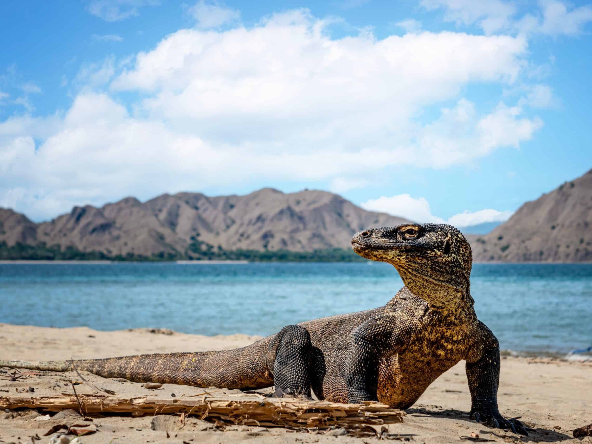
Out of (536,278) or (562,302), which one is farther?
(536,278)

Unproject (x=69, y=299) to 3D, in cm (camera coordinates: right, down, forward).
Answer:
(-1523, 521, 3557)

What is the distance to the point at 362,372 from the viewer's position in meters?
4.63

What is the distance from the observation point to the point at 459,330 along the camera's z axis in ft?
14.6

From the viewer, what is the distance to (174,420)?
12.8 ft

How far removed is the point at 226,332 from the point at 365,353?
1573cm

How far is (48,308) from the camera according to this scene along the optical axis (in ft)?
94.7

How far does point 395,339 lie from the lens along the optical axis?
4.58 m

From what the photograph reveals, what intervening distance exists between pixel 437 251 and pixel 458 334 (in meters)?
0.96

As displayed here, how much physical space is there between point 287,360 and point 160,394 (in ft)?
4.59

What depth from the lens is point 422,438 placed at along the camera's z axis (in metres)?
3.99

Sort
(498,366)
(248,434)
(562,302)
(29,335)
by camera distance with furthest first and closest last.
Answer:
(562,302) > (29,335) > (498,366) > (248,434)

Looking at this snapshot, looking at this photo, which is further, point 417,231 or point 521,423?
point 521,423

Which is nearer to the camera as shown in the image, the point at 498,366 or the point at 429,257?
the point at 429,257

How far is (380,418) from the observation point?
12.9 ft

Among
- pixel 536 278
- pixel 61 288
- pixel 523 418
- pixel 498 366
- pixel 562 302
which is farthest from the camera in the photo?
pixel 536 278

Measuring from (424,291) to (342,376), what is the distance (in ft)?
4.65

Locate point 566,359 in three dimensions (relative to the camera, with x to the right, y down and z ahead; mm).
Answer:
(7019, 3582, 13664)

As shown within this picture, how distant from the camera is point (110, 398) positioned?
4.08m

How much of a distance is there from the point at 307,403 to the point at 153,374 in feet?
9.44

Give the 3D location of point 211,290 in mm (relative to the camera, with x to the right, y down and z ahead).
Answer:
(-7758, 6246, 48363)

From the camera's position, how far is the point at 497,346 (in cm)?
486

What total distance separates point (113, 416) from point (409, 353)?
97.4 inches
